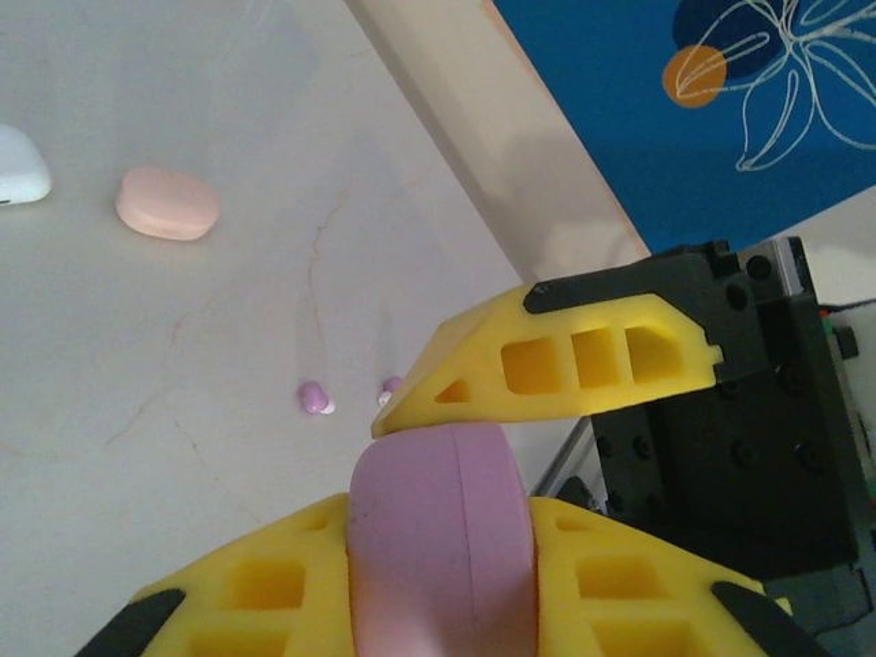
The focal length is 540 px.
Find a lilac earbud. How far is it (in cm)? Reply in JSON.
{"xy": [316, 398], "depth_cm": 36.5}
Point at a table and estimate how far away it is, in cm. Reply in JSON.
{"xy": [164, 411], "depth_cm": 30.2}
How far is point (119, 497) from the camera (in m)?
0.270
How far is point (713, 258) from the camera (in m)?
0.134
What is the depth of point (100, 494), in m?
0.264
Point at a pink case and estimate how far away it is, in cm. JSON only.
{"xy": [167, 204], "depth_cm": 33.2}
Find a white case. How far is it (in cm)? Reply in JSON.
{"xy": [14, 167], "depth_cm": 28.2}
